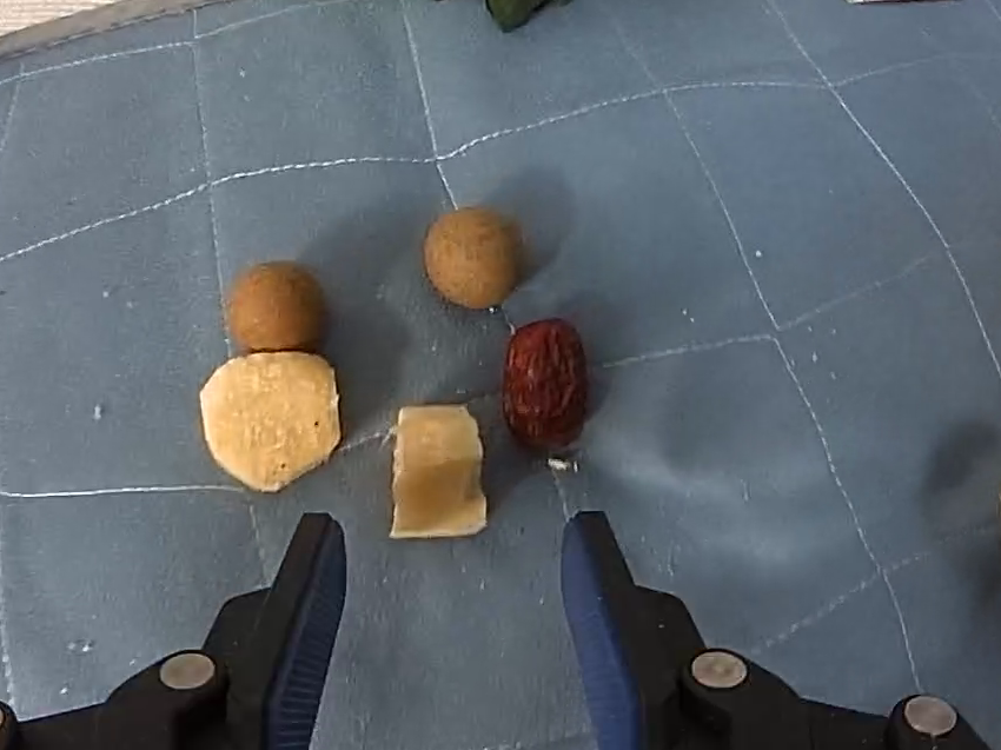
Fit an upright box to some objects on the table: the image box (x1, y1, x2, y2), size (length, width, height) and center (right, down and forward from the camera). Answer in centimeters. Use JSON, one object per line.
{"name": "brown round ball", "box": [226, 261, 325, 352], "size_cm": [2.0, 1.8, 2.1], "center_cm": [-4.8, -1.1, 15.2]}
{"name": "brown round ball", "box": [424, 206, 522, 310], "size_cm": [2.1, 1.9, 1.7], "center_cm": [-0.6, -2.4, 16.1]}

